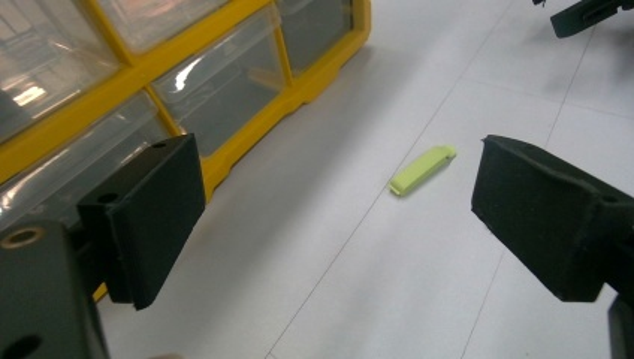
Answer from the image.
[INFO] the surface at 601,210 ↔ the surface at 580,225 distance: 5 mm
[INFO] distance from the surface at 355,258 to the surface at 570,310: 128 mm
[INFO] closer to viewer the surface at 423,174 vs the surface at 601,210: the surface at 601,210
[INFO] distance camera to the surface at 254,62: 270 mm
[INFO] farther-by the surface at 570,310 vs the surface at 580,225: 123 mm
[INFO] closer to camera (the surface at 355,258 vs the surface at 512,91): the surface at 355,258
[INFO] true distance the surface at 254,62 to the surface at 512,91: 242 mm
